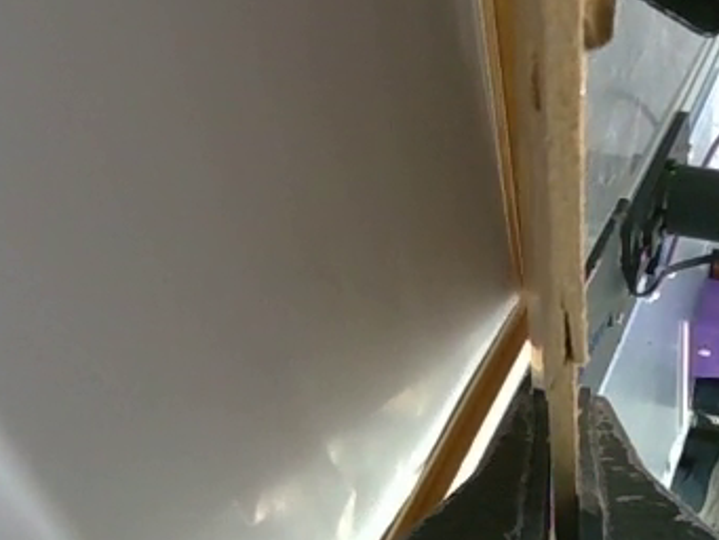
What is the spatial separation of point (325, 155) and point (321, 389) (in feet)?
0.268

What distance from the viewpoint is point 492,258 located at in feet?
1.478

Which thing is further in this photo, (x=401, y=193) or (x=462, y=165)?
(x=462, y=165)

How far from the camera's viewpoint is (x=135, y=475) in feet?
0.854

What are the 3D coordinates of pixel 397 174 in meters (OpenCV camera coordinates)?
(0.016, -0.036, 0.351)

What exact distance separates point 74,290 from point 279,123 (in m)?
0.082

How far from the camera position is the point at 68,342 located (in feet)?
0.769

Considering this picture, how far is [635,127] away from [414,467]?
15.12 inches

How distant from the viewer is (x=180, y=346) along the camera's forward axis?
26.5cm

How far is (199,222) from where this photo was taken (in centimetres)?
26.3

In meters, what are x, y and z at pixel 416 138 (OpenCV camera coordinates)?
(0.023, -0.051, 0.360)

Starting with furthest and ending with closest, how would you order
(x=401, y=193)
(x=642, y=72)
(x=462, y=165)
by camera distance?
(x=642, y=72) → (x=462, y=165) → (x=401, y=193)

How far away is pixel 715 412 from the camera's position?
3.905 ft

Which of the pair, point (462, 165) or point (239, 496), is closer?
point (239, 496)

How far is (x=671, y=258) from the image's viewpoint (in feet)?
2.842

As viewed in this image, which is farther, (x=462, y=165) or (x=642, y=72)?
(x=642, y=72)

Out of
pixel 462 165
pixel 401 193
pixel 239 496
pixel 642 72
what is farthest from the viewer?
pixel 642 72

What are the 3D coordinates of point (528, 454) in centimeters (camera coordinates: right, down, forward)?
(2.1, 2.3, 11.2)

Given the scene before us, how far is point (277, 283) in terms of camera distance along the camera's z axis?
29.6cm

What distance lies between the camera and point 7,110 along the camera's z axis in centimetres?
21.0

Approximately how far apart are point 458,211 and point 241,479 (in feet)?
0.532

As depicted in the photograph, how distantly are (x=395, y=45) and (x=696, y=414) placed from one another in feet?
3.377

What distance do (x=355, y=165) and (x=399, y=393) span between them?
106mm
